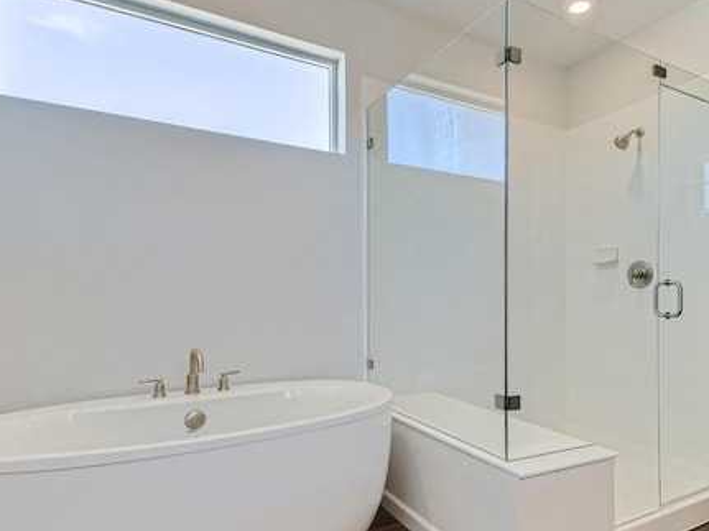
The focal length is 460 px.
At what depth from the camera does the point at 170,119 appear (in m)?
2.35

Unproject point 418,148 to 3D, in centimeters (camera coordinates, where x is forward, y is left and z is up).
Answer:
(259, -37, 65)

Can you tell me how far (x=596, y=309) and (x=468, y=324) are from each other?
1.15 metres

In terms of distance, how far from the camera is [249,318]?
92.1 inches

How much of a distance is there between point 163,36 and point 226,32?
29 cm

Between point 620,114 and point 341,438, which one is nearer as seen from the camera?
point 341,438

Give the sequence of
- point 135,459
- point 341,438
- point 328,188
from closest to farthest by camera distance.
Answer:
point 135,459 < point 341,438 < point 328,188

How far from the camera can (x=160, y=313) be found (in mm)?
2190

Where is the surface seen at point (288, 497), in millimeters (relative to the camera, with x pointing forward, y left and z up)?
(1536, 205, -760)

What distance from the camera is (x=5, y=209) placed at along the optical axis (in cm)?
200

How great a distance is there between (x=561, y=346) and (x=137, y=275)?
100 inches

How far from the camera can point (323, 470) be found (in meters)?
1.60

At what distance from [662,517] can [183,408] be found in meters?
2.08

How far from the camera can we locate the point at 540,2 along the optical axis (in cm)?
255

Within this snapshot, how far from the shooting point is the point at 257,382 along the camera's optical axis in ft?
7.65

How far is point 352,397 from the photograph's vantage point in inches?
86.0

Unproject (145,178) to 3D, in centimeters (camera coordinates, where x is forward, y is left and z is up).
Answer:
(220, 89, 38)

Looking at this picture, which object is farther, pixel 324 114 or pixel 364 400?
pixel 324 114

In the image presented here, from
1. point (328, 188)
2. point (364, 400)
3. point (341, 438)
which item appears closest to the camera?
point (341, 438)

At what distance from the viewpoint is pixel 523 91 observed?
2707 millimetres

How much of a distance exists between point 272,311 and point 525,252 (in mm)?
1556

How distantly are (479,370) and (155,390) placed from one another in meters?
1.45

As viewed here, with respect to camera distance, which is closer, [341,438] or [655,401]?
[341,438]
